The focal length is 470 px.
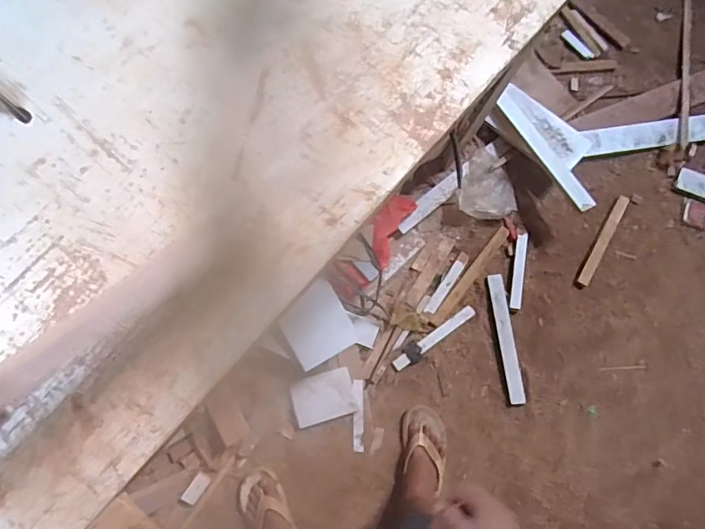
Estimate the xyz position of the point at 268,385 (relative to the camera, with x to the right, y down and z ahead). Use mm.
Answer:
(-226, 324, 1268)

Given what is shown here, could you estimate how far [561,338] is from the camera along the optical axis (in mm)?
1301

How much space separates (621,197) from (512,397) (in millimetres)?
654

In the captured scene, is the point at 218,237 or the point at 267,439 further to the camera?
the point at 267,439

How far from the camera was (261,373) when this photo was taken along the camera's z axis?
4.142 ft

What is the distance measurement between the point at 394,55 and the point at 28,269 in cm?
52.5

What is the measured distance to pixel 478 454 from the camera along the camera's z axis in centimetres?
124.7

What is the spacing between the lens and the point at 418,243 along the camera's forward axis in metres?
1.361

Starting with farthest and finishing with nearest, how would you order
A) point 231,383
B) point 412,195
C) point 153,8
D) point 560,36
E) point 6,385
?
point 560,36 > point 412,195 > point 231,383 > point 153,8 > point 6,385

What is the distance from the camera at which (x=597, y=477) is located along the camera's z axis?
121.4 cm

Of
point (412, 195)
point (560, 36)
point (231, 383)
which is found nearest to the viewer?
point (231, 383)

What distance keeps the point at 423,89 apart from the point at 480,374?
907 mm

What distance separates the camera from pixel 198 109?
0.619 metres

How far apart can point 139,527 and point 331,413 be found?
0.814 meters

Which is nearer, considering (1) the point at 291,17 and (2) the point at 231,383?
(1) the point at 291,17

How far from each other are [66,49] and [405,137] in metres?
0.463

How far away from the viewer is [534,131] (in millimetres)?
1343

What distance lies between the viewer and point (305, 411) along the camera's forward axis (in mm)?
1279

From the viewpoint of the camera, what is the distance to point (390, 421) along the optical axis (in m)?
1.268

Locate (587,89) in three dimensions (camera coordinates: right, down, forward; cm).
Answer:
(74.0, -54.9, 148.5)

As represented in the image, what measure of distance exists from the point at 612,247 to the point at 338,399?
34.85 inches

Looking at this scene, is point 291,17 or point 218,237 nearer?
point 218,237

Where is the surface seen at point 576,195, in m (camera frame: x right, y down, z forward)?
(0.597, -0.183, 1.257)
